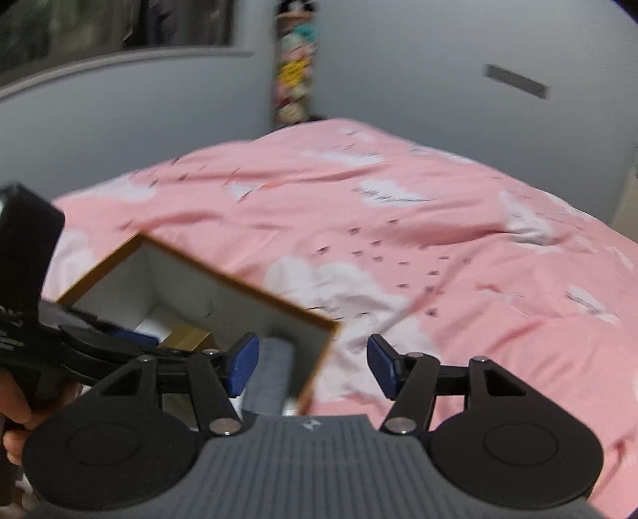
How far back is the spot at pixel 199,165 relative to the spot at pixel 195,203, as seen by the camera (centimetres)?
Approx. 17.1 cm.
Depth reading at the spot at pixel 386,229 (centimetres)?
Approx. 47.6 cm.
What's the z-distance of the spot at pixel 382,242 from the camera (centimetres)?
Approx. 47.3 cm.
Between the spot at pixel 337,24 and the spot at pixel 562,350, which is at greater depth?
The spot at pixel 337,24.
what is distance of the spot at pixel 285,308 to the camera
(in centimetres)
Approx. 24.6 cm.
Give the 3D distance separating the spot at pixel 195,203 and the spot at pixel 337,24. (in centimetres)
Approx. 200.1 cm.
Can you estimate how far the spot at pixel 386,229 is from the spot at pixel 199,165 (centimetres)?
Approx. 44.8 cm.
